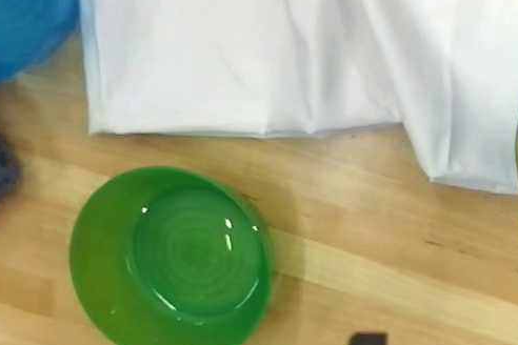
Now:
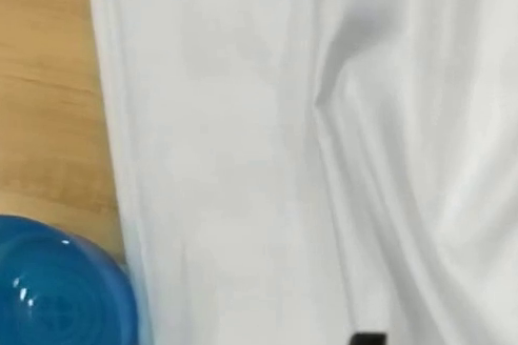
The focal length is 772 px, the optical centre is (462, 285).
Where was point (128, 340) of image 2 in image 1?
[69, 7]
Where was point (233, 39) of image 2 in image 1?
out of view
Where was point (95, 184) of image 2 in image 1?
out of view
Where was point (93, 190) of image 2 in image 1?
out of view
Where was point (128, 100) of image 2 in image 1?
out of view
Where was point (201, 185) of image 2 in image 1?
out of view
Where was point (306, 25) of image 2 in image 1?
out of view
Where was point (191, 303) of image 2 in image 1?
out of view
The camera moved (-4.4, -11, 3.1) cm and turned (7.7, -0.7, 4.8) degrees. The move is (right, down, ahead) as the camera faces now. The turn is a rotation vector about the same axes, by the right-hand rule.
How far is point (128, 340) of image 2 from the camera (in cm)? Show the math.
Same point in image 1: (69, 7)
Lens distortion: small
Corrected for the turn = (69, 7) rotated by (-7.7, 0.7, -4.8) degrees = (78, 152)
Shift in y = 152 − 340 = -188 px
Pixels from centre = 152 − 285 = -133 px
Depth = (focal length × move down − pixels from centre × move ahead) ÷ shift = (772 × (-11) − (-133) × 3.1) ÷ (-188) = (-8492 − (-412.3)) ÷ (-188) = -8079.7 ÷ (-188) = 43.0 cm
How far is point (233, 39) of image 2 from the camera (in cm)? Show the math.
Same point in image 1: out of view, so can't triangulate
Estimated depth ≈ 41.7 cm
